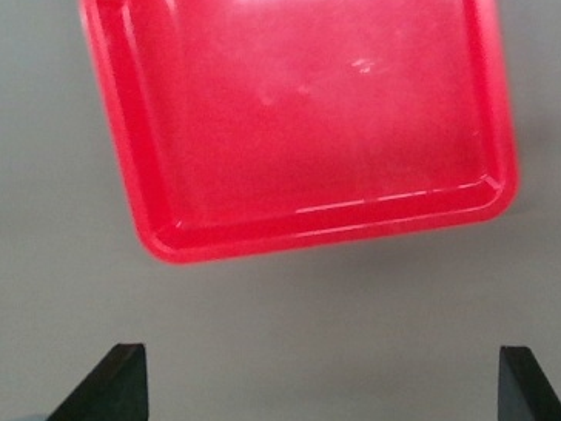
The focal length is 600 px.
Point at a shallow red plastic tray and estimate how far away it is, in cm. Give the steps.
Location: (301, 76)
Opposite edges: (109, 121), (501, 50)
Span in the image = sqrt((501 - 109)^2 + (121 - 50)^2) = 398 px
Actual span ≈ 32.9 cm
Depth = focal length * actual span / span in the image = 600 * 32.9 / 398 = 49.6 cm
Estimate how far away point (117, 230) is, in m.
0.553
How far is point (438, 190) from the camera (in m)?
0.521
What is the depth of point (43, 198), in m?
0.552
